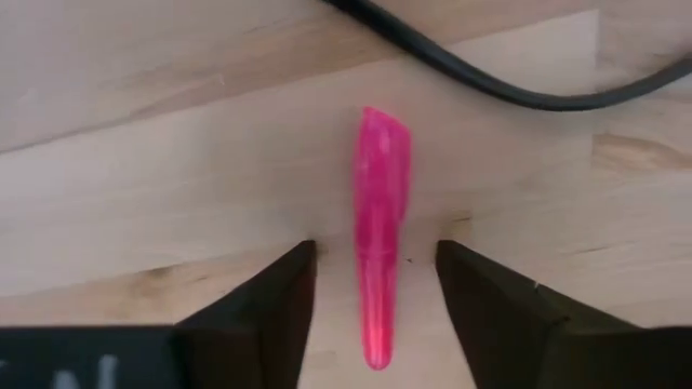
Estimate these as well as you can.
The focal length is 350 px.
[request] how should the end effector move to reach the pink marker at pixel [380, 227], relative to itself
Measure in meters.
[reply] left by 0.001, up by 0.014 and back by 0.007
